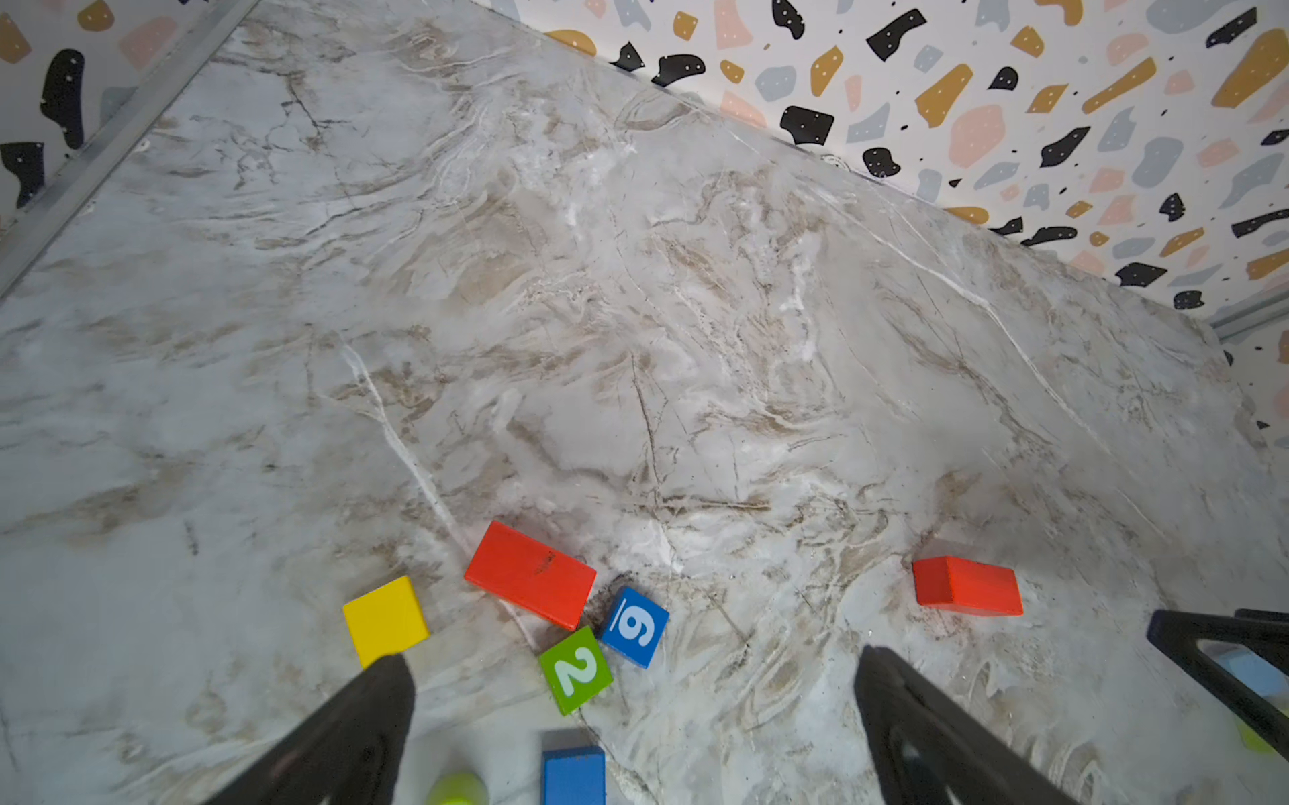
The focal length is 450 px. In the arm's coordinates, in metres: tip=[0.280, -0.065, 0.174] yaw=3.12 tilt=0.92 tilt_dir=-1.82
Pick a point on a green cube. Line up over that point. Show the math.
Green cube: at (575, 666)
Spot straight below the gripper: (543, 663)
Gap right in the image ≈ 0.016 m
Gap up in the image ≈ -0.002 m
Image right, in the arm's axes = (cos(yaw), sin(yaw)) = (cos(3.12), sin(3.12)) = (-1.000, 0.022)
Image up, in the arm's axes = (-sin(yaw), cos(yaw)) = (-0.022, -1.000)
Move = gap right × image right + gap up × image up = 0.016 × (-1.000, 0.022) + (-0.002) × (-0.022, -1.000) = (-0.016, 0.002) m
Goal = tip + move = (0.280, -0.065) + (-0.016, 0.002) = (0.264, -0.063) m
Length of the move = √((-0.016)² + 0.002²) = 0.016 m
Already lined up (within 0.02 m)? 0.016 < 0.02, so yes
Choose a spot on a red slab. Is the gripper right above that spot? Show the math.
Red slab: at (517, 568)
Spot straight below the gripper: (543, 663)
Gap right in the image ≈ -0.019 m
Gap up in the image ≈ 0.041 m
Image right, in the arm's axes = (cos(yaw), sin(yaw)) = (cos(3.12), sin(3.12)) = (-1.000, 0.022)
Image up, in the arm's axes = (-sin(yaw), cos(yaw)) = (-0.022, -1.000)
Move = gap right × image right + gap up × image up = -0.019 × (-1.000, 0.022) + 0.041 × (-0.022, -1.000) = (0.018, -0.041) m
Goal = tip + move = (0.280, -0.065) + (0.018, -0.041) = (0.298, -0.106) m
Length of the move = √(0.018² + (-0.041)²) = 0.045 m
Lined up (within 0.02 m)? 0.045 ≥ 0.02, so no
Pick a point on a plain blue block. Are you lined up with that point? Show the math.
Plain blue block: at (570, 767)
Spot straight below the gripper: (543, 663)
Gap right in the image ≈ 0.016 m
Gap up in the image ≈ -0.042 m
Image right, in the arm's axes = (cos(yaw), sin(yaw)) = (cos(3.12), sin(3.12)) = (-1.000, 0.022)
Image up, in the arm's axes = (-sin(yaw), cos(yaw)) = (-0.022, -1.000)
Move = gap right × image right + gap up × image up = 0.016 × (-1.000, 0.022) + (-0.042) × (-0.022, -1.000) = (-0.015, 0.042) m
Goal = tip + move = (0.280, -0.065) + (-0.015, 0.042) = (0.265, -0.023) m
Length of the move = √((-0.015)² + 0.042²) = 0.045 m
Lined up (within 0.02 m)? 0.045 ≥ 0.02, so no
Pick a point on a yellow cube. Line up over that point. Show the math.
Yellow cube: at (383, 616)
Spot straight below the gripper: (543, 663)
Gap right in the image ≈ -0.078 m
Gap up in the image ≈ 0.020 m
Image right, in the arm's axes = (cos(yaw), sin(yaw)) = (cos(3.12), sin(3.12)) = (-1.000, 0.022)
Image up, in the arm's axes = (-sin(yaw), cos(yaw)) = (-0.022, -1.000)
Move = gap right × image right + gap up × image up = -0.078 × (-1.000, 0.022) + 0.020 × (-0.022, -1.000) = (0.078, -0.022) m
Goal = tip + move = (0.280, -0.065) + (0.078, -0.022) = (0.358, -0.087) m
Length of the move = √(0.078² + (-0.022)²) = 0.081 m
Already lined up (within 0.02 m)? 0.081 ≥ 0.02, so no
